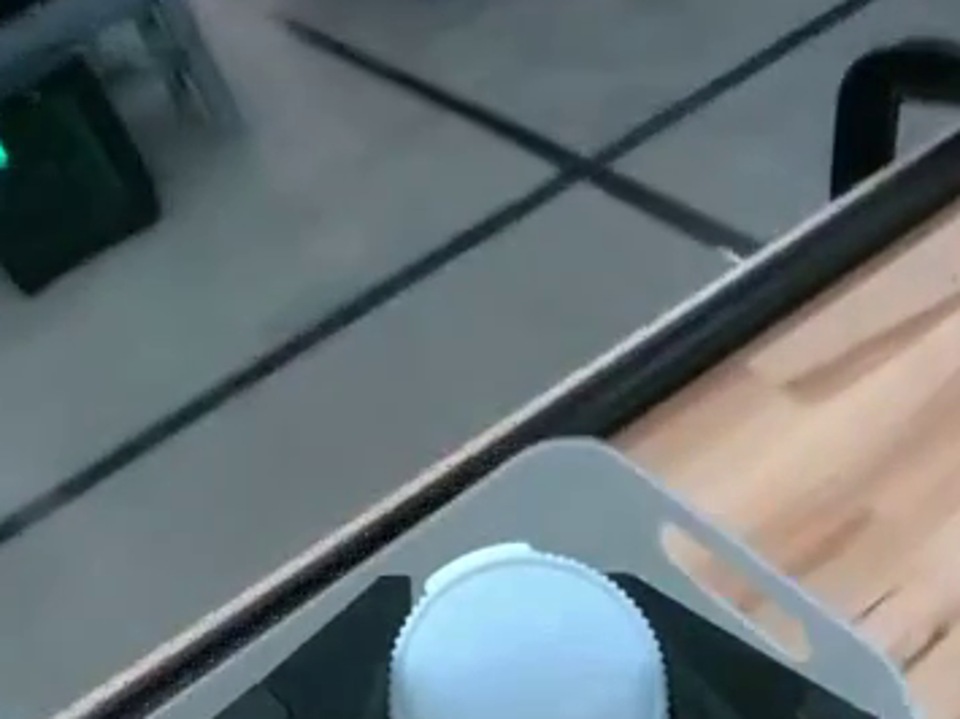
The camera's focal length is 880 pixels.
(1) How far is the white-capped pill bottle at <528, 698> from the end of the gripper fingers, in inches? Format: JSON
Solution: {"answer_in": 1.2}
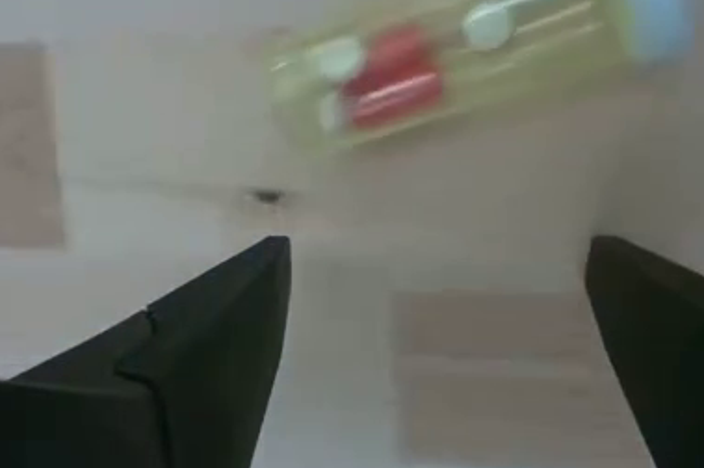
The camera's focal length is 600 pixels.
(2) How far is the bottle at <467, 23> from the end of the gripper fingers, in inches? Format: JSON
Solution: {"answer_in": 1.7}
